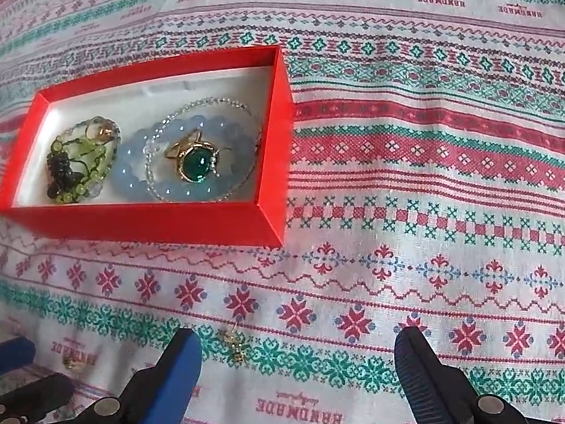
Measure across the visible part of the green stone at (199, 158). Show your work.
Actual span ≈ 1.8 cm
Edge pixels: (189, 180), (206, 146)
Span in the image = √((206 − 189)² + (180 − 146)²) = 38 px
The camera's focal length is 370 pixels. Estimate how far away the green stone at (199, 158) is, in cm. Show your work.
Depth = focal length × actual span ÷ span in the image = 370 × 1.8 ÷ 38 = 17.5 cm
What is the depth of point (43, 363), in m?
0.181
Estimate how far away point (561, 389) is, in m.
0.139
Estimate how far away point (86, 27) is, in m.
0.298
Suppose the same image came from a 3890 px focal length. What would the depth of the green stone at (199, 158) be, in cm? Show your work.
Depth = focal length × actual span ÷ span in the image = 3890 × 1.8 ÷ 38 = 184.3 cm
